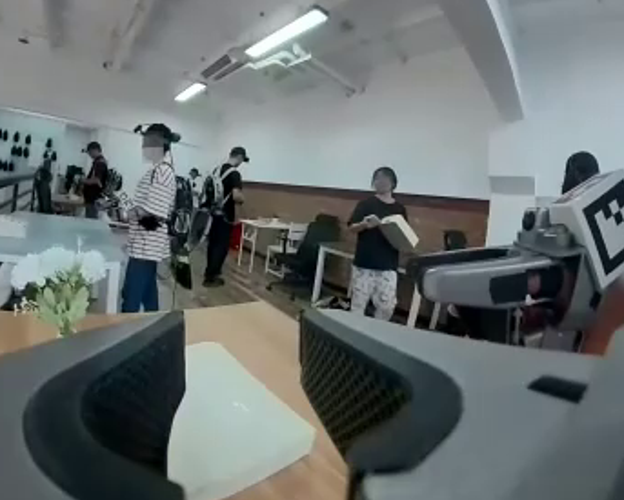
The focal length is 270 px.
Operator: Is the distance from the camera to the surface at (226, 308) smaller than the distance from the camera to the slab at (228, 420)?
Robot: no
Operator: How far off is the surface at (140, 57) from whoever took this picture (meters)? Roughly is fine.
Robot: 3.6 m
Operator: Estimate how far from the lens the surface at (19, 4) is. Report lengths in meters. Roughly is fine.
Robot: 1.5 m
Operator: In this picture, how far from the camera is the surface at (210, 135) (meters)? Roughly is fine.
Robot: 5.7 m
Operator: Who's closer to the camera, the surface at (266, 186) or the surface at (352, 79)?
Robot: the surface at (352, 79)
